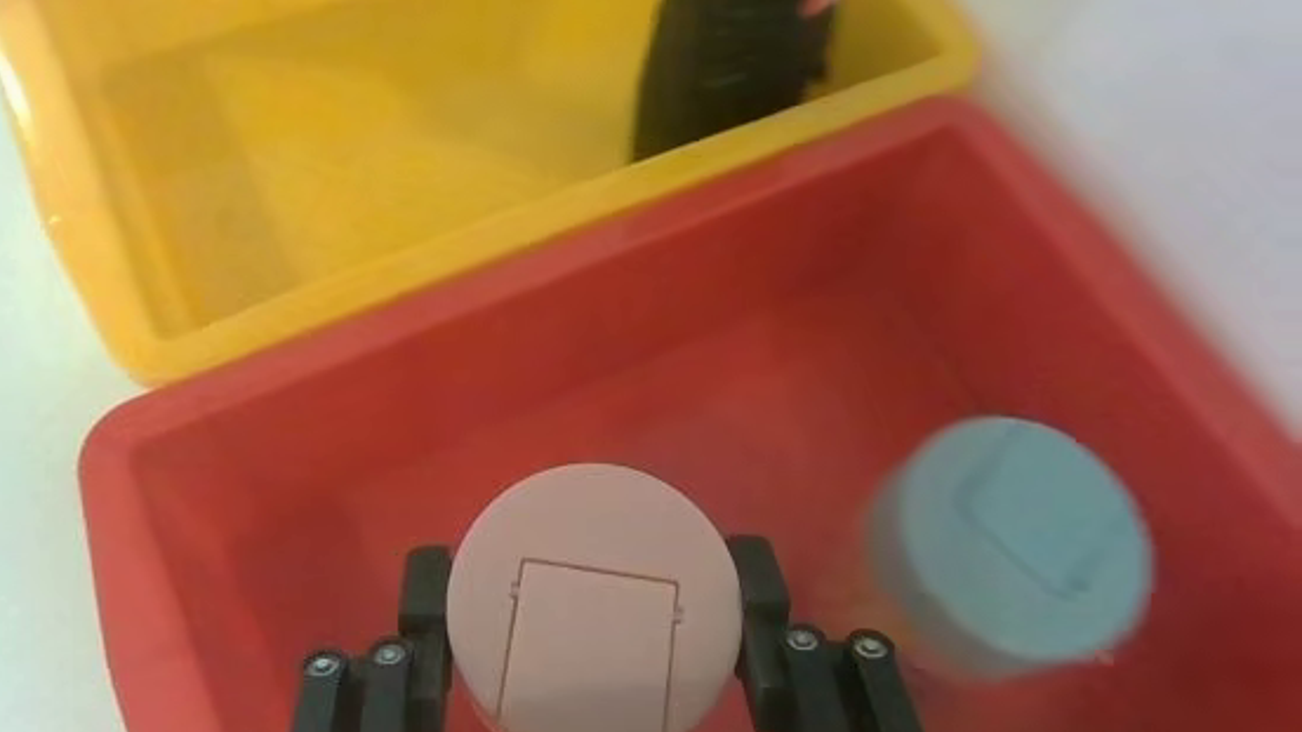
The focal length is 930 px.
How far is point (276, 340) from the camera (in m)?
0.203
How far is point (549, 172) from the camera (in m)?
0.306
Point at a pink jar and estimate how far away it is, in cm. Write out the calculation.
Position in the image: (585, 613)
Edge pixels: (448, 615), (742, 615)
Size in pixels = 742 − 448 = 294 px
Physical size ≈ 5.1 cm
Distance = focal length × physical size / size in pixels = 930 × 5.1 / 294 = 16.1 cm
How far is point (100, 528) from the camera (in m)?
0.184
